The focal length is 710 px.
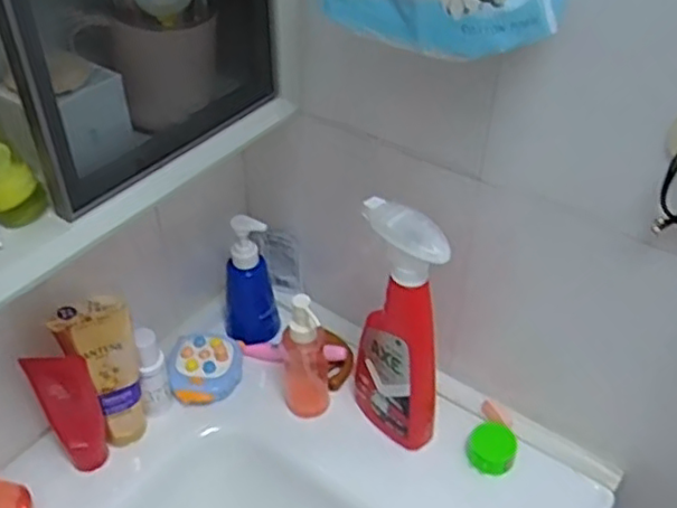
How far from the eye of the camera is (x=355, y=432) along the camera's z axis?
0.763 metres

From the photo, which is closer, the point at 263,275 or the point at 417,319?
the point at 417,319

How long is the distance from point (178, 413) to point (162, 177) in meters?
0.313

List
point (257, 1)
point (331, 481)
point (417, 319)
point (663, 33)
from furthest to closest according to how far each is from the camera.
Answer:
point (331, 481), point (417, 319), point (257, 1), point (663, 33)

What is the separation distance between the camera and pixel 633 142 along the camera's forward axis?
1.750 feet

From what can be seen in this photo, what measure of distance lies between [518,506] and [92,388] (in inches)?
16.80

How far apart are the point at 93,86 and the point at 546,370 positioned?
51.9cm

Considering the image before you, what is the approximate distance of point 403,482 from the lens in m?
0.729

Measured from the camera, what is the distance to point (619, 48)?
0.496 meters

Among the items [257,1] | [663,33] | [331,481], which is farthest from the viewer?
[331,481]

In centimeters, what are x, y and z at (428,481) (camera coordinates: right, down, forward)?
(9.1, 23.3, 72.8)

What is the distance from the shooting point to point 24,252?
1.617ft

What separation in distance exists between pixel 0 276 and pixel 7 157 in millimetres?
83

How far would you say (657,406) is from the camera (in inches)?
27.13

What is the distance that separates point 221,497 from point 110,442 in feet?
0.429

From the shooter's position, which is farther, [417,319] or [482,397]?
[482,397]

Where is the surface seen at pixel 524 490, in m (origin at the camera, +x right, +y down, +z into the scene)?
(0.182, 0.233, 0.706)

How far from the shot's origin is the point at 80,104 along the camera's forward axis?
50.3cm

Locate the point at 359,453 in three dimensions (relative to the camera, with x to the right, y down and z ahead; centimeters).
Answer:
(2.2, 21.1, 75.0)

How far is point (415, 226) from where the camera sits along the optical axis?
59.3 cm

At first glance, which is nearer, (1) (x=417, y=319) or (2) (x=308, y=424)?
(1) (x=417, y=319)

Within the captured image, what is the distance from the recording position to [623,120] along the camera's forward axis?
0.529 metres

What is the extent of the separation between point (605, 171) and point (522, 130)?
7.5 centimetres
